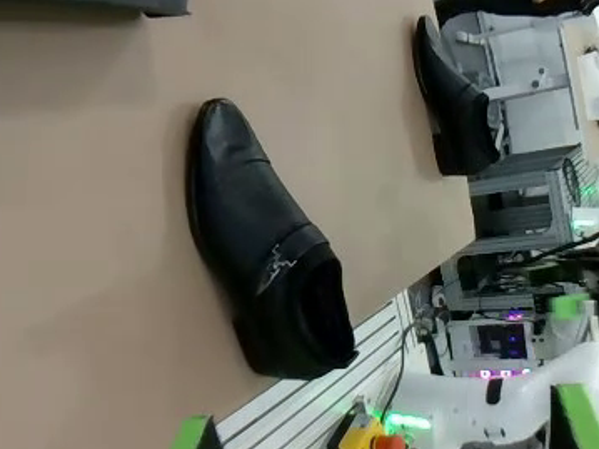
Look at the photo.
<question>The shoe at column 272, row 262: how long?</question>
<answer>26.8 cm</answer>
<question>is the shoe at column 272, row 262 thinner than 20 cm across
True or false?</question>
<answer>true</answer>
